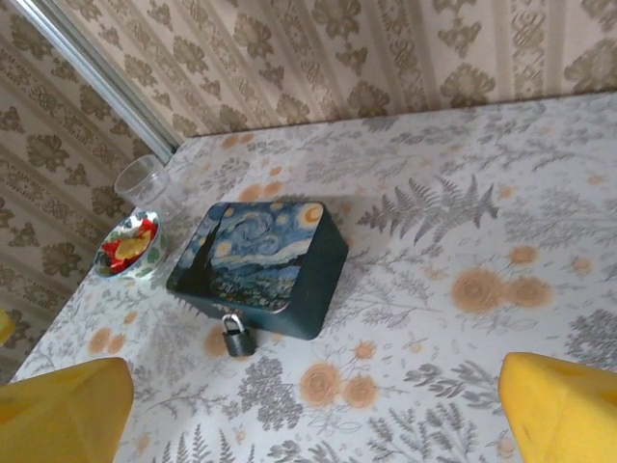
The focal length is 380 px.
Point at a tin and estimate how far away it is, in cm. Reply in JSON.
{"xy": [261, 255], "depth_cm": 39.2}
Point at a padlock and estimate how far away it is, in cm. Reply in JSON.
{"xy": [236, 336], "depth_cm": 40.3}
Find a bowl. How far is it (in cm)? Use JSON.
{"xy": [128, 246], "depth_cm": 56.4}
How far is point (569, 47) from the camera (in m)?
0.41
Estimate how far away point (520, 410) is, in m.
0.09
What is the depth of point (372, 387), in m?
0.34
